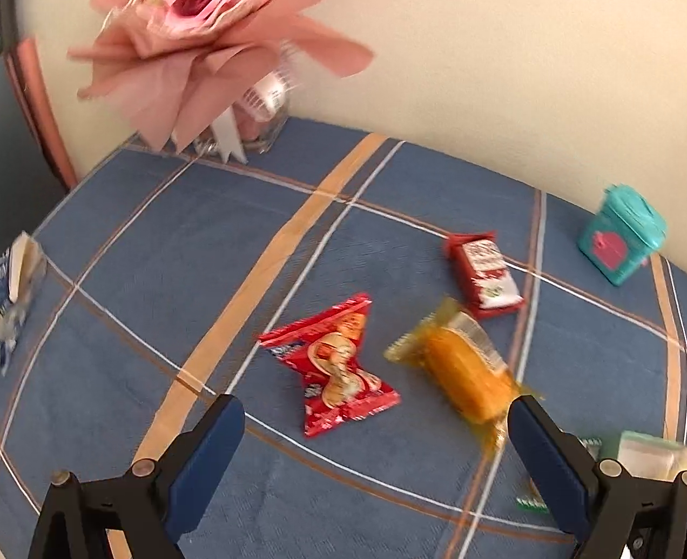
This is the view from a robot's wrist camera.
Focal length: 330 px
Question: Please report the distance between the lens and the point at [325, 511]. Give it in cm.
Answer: 17.9 centimeters

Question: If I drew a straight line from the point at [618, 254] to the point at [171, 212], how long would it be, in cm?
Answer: 50.0 centimeters

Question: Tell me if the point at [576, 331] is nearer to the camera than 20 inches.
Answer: Yes

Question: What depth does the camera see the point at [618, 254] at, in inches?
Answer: 10.5 inches

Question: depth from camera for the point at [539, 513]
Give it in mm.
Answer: 166 millimeters

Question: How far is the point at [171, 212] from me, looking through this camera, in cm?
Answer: 34.0 centimeters

